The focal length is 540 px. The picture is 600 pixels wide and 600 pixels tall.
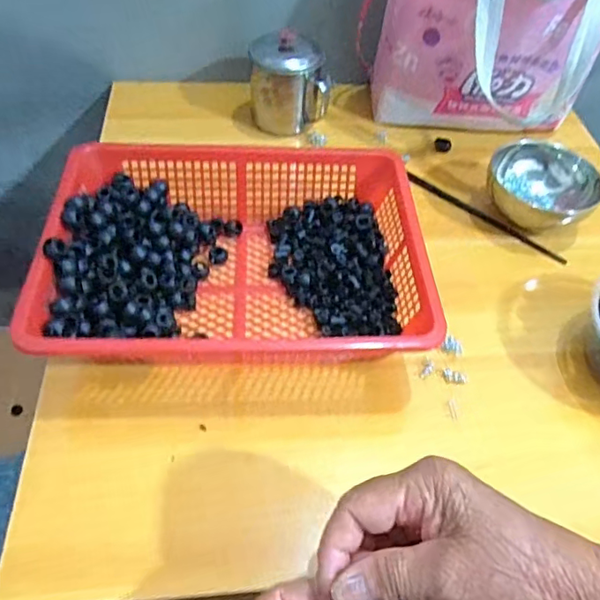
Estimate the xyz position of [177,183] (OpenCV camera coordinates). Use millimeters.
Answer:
(-116, -111, 515)

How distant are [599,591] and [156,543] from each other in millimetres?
256

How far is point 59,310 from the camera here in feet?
1.279

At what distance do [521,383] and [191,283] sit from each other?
29.2 cm

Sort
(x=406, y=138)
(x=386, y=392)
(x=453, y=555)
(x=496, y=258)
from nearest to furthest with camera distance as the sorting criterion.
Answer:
(x=453, y=555), (x=386, y=392), (x=496, y=258), (x=406, y=138)

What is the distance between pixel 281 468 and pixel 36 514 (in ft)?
0.539

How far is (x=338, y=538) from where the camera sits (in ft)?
0.878

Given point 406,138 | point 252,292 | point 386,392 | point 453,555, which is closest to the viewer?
point 453,555

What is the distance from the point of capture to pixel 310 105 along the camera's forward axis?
630 mm

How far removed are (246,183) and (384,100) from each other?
9.14 inches

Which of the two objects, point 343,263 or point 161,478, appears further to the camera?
point 343,263

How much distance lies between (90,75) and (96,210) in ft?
1.102

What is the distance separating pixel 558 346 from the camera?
474 millimetres

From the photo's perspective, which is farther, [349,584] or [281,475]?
[281,475]

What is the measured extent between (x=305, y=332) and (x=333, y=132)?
0.963 feet

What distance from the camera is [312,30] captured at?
652 millimetres

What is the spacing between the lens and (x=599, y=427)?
1.391ft

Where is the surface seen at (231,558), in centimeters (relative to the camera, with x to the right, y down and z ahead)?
(-4.5, 17.0, 35.5)

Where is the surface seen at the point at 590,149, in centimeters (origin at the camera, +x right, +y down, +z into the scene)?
(35.8, -18.5, 66.6)

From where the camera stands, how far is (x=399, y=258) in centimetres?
45.7

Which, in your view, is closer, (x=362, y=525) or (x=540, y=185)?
(x=362, y=525)

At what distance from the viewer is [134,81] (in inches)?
27.50

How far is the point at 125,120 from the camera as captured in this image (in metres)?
0.649
